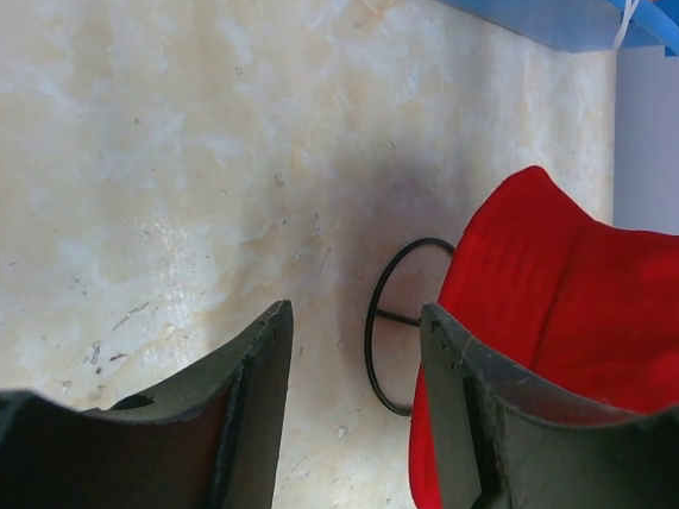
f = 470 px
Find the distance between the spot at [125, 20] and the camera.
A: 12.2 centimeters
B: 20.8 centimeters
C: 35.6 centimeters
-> B
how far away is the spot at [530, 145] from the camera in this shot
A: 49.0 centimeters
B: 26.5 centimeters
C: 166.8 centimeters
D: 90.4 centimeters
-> A
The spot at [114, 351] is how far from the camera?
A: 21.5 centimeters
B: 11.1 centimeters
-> A
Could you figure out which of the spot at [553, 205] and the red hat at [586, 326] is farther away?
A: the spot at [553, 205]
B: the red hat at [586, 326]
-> A
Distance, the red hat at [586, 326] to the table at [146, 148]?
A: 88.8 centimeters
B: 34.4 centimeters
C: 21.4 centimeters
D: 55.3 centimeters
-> C
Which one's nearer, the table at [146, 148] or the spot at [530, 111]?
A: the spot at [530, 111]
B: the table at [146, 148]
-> B
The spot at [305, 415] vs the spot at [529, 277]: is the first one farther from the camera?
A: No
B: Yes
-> B
